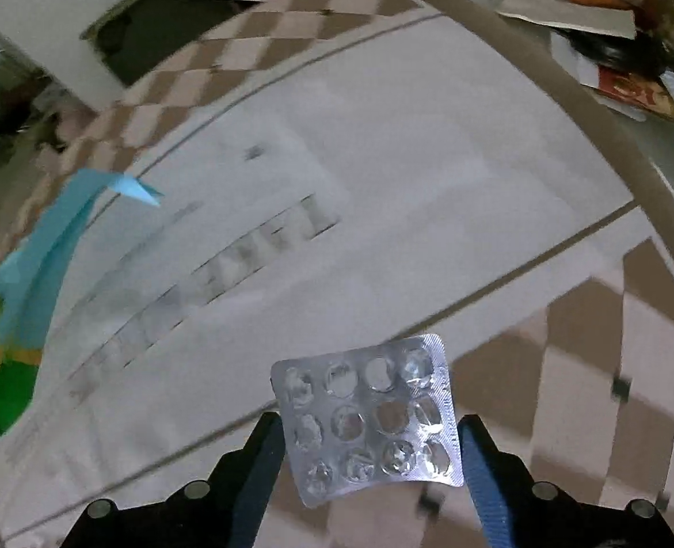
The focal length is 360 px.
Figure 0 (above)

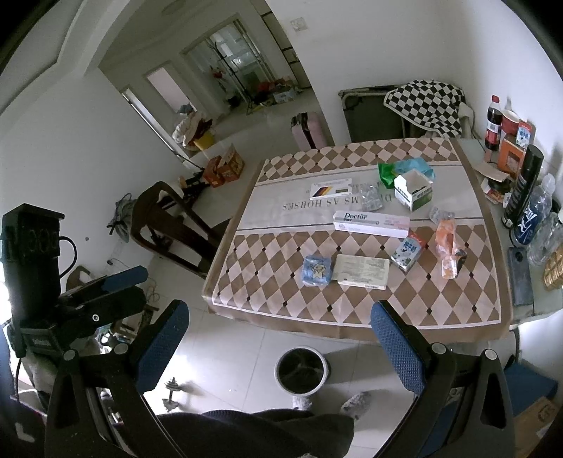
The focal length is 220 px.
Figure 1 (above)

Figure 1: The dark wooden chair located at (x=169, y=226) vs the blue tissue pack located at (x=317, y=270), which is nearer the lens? Weighing the dark wooden chair located at (x=169, y=226) against the blue tissue pack located at (x=317, y=270) for camera distance, the nearer is the blue tissue pack.
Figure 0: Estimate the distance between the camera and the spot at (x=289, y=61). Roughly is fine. From the lens, the spot at (x=289, y=61) is about 27 cm away.
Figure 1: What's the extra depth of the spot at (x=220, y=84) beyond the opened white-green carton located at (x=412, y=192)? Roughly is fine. The offset in depth of the spot at (x=220, y=84) relative to the opened white-green carton located at (x=412, y=192) is 346 cm.
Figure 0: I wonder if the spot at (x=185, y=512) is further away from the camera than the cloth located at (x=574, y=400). no
